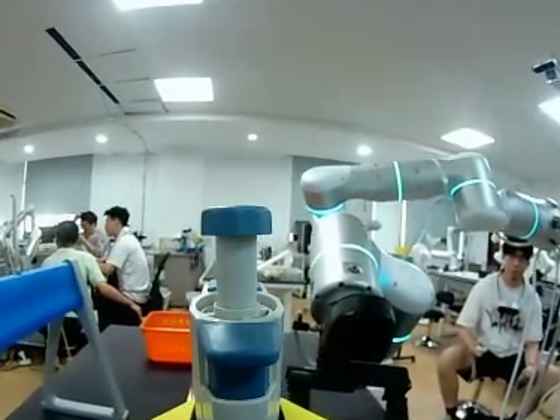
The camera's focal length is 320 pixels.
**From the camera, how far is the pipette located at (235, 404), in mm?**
69

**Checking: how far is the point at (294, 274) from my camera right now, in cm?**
227.1

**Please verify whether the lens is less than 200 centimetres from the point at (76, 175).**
Nope

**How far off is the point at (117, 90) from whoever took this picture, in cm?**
305.9

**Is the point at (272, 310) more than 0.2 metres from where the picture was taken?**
Nope

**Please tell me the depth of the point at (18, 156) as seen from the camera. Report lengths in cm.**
445.4

